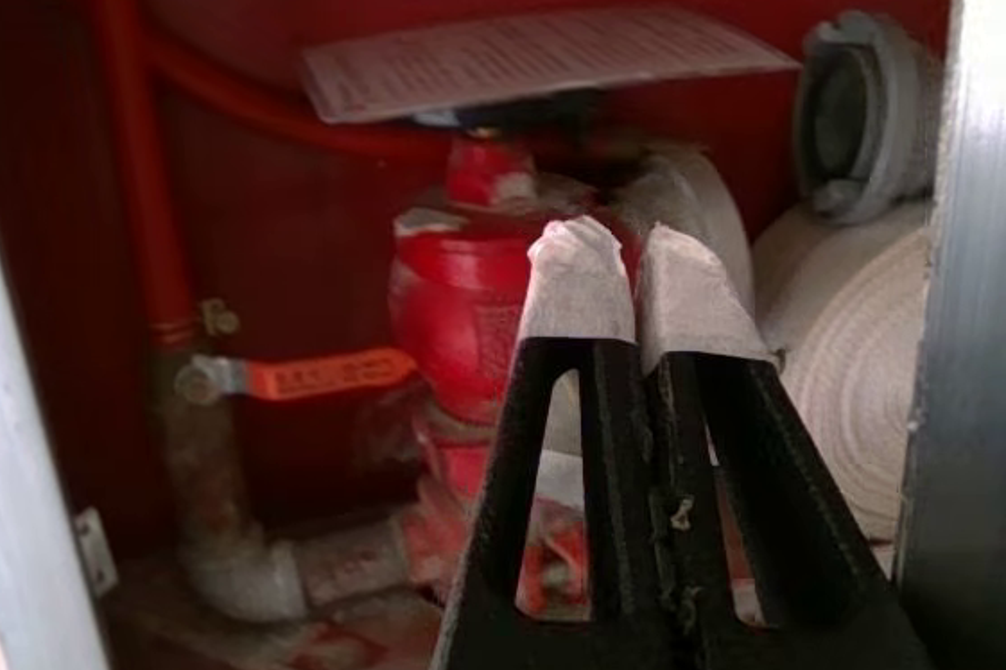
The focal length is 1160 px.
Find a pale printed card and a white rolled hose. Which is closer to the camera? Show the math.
Pale printed card: pixel (542, 60), depth ≈ 50.6 cm
White rolled hose: pixel (856, 352), depth ≈ 59.1 cm
Comparison: 50.6 < 59.1
Closer to the camera: pale printed card
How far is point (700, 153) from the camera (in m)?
0.634
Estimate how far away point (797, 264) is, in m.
0.614
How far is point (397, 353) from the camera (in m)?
0.526
